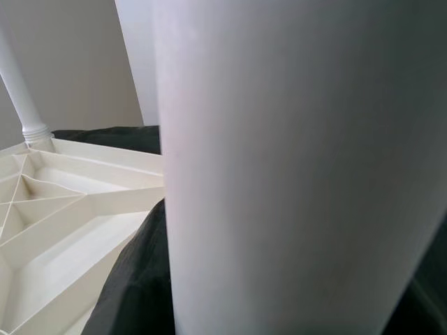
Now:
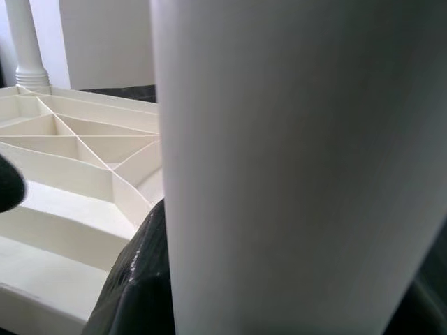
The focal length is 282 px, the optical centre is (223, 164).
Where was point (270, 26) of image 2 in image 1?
out of view
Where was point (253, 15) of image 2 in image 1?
out of view
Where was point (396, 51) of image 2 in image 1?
out of view
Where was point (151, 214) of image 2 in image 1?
on the gripper
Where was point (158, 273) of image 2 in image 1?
on the gripper
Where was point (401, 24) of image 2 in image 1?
out of view
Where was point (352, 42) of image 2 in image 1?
out of view
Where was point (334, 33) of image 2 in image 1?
out of view
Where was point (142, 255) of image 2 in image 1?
on the gripper
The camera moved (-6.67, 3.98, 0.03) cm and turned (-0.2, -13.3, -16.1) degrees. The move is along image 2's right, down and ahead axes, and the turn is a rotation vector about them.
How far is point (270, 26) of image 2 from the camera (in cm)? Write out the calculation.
Same point in image 1: out of view, so can't triangulate
Depth ≈ 4.0 cm
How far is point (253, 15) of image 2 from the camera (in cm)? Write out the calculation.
Same point in image 1: out of view, so can't triangulate
Depth ≈ 4.0 cm
